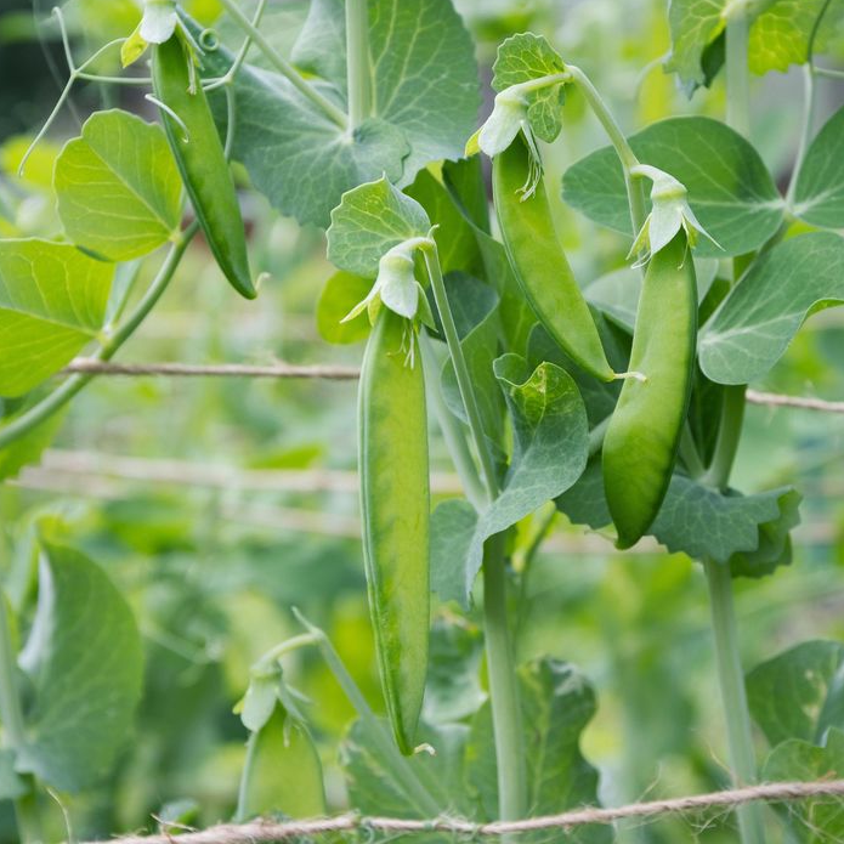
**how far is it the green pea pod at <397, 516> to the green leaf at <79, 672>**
4.8 in

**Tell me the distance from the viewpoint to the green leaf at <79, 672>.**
16.3 in

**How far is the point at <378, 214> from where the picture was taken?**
12.7 in

